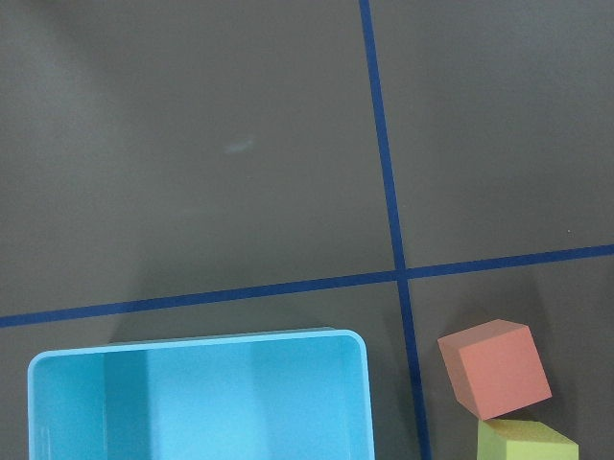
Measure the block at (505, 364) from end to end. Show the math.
Actual span ~ 7.9 cm
Endpoints: (451, 383), (537, 354)
Span in the image = sqrt((537 - 451)**2 + (383 - 354)**2) = 91 px
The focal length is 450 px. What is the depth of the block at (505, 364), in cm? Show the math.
Distance from the camera = focal length * actual span / span in the image = 450 * 7.9 / 91 = 39.1 cm
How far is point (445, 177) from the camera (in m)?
0.438
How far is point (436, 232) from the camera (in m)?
0.432
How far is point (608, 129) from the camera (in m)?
0.446
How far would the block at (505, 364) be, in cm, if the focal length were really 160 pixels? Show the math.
Distance from the camera = focal length * actual span / span in the image = 160 * 7.9 / 91 = 13.9 cm
